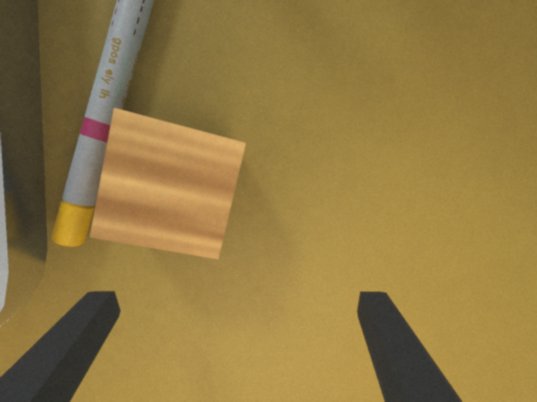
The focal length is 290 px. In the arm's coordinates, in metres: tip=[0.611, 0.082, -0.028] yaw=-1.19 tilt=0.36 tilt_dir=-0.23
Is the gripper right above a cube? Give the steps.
Cube: pixel (165, 186)
Going straight down, the gripper lands at: (228, 255)
Error right in the picture ~ -0.017 m
Error up in the picture ~ 0.032 m
Picture right, in the arm's axes = (cos(yaw), sin(yaw)) = (cos(-1.19), sin(-1.19)) = (0.372, -0.928)
Picture up, in the arm's axes = (-sin(yaw), cos(yaw)) = (0.928, 0.372)
Move = error right * picture right + error up * picture up = -0.017 * (0.372, -0.928) + 0.032 * (0.928, 0.372) = (0.023, 0.028) m
New position = tip + move = (0.611, 0.082) + (0.023, 0.028) = (0.634, 0.110) m
Distance to move = sqrt(0.023**2 + 0.028**2) = 0.036 m
Lined up (within 0.02 m)? 0.036 >= 0.02, so no
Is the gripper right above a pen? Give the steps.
Pen: pixel (100, 120)
Going straight down, the gripper lands at: (228, 255)
Error right in the picture ~ -0.040 m
Error up in the picture ~ 0.051 m
Picture right, in the arm's axes = (cos(yaw), sin(yaw)) = (cos(-1.19), sin(-1.19)) = (0.372, -0.928)
Picture up, in the arm's axes = (-sin(yaw), cos(yaw)) = (0.928, 0.372)
Move = error right * picture right + error up * picture up = -0.040 * (0.372, -0.928) + 0.051 * (0.928, 0.372) = (0.032, 0.056) m
New position = tip + move = (0.611, 0.082) + (0.032, 0.056) = (0.643, 0.138) m
Distance to move = sqrt(0.032**2 + 0.056**2) = 0.064 m
Lined up (within 0.02 m)? 0.064 >= 0.02, so no
